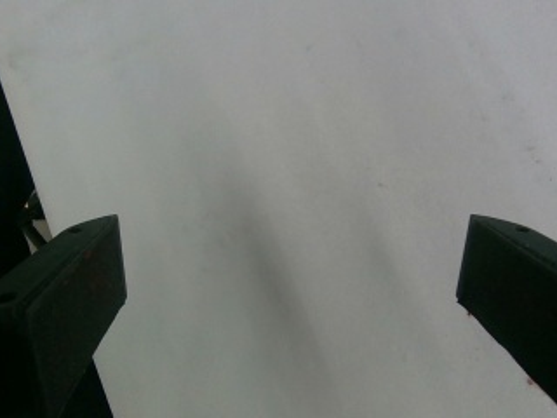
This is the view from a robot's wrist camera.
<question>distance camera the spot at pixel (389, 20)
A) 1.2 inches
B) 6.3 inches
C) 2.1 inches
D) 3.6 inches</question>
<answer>B</answer>
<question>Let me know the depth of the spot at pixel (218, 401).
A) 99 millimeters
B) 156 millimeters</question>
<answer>B</answer>
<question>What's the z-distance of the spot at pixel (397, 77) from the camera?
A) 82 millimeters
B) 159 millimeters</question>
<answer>B</answer>
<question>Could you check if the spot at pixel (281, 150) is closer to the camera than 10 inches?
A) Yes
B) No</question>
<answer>A</answer>
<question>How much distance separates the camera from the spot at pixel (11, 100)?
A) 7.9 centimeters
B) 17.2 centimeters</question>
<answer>B</answer>
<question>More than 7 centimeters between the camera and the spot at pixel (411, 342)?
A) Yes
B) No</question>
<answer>A</answer>
